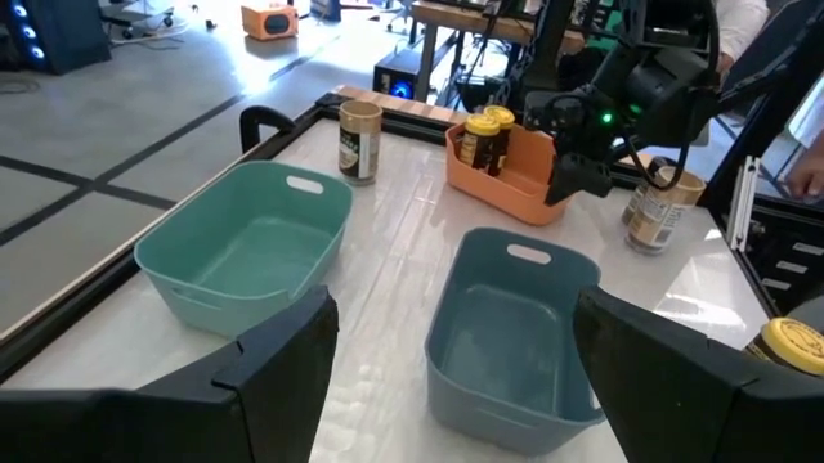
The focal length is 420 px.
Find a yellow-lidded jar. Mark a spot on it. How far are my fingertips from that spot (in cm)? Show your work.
Where the fingertips would meet: at (454, 308), depth: about 11.0 cm
Yellow-lidded jar: at (482, 124), depth: about 61.7 cm
Forward = object depth - fingertip depth = 61.7 - 11.0 = 50.7 cm
Right of the fingertips: about 8.8 cm
Down from the fingertips: about -18.4 cm
Distance = sqrt(forward^2 + right^2 + down^2) = sqrt(50.7^2 + 8.8^2 + (-18.4)^2) = 54.6 cm
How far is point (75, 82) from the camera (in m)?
2.74
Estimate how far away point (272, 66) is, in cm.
338.7
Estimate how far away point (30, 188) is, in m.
1.84
